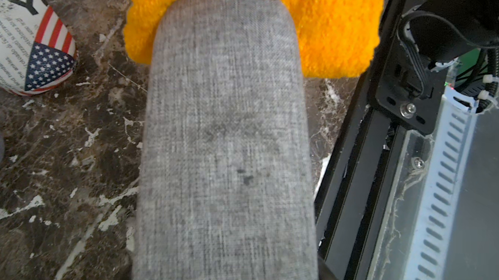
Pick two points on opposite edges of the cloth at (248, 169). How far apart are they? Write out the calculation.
Real size ≈ 5.6 cm
Edges: (140, 169), (309, 169)
Apparent size = 309 - 140 = 169 px
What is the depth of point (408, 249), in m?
0.22
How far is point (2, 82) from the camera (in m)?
0.16
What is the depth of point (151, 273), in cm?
7.1
